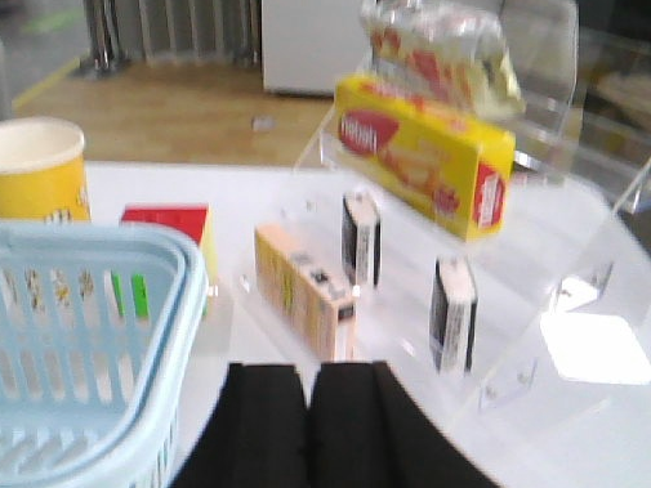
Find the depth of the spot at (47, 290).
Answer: 45.4cm from the camera.
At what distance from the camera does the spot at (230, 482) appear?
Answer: That's 8.2cm.
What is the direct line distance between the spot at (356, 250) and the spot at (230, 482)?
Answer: Roughly 46.9cm in a straight line.
